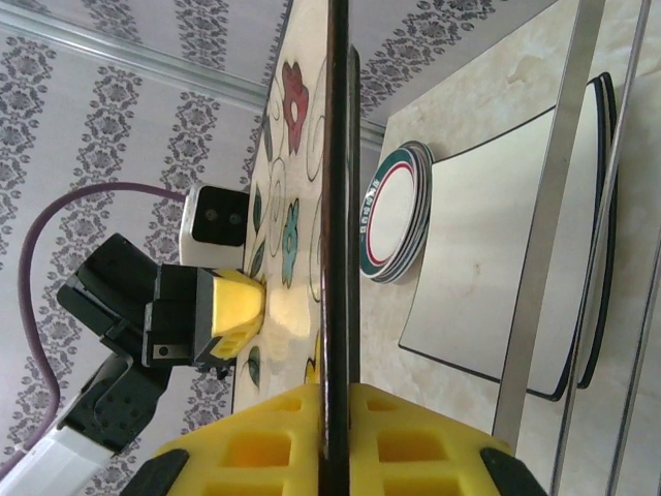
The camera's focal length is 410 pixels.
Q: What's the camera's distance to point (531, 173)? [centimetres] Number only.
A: 35.9
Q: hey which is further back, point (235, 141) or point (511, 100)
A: point (235, 141)
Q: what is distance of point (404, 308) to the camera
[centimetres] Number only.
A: 53.4
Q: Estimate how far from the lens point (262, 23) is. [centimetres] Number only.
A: 53.6
